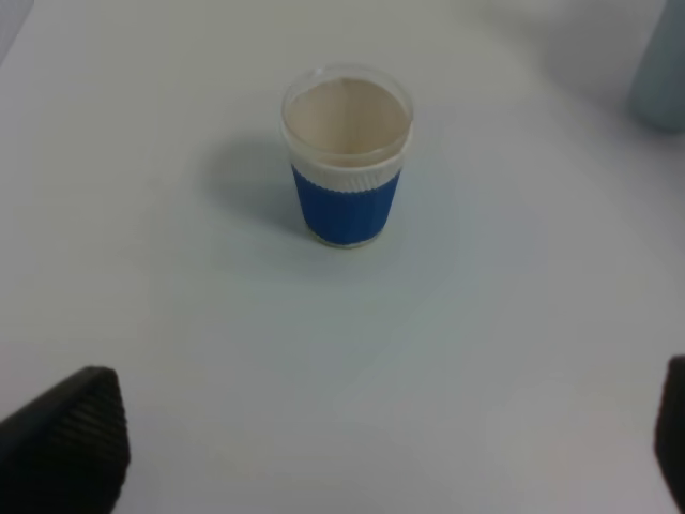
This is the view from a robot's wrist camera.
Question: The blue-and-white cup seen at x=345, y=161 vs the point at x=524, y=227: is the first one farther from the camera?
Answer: No

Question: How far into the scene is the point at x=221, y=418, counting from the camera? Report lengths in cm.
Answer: 35.1 centimeters from the camera.

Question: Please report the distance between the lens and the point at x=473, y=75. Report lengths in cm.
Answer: 53.6 centimeters.

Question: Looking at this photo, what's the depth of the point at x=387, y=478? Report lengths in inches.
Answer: Somewhere near 13.0 inches.

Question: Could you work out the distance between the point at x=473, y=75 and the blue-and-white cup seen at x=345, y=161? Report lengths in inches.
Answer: 9.3 inches

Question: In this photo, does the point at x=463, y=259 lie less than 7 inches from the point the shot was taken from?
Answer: No

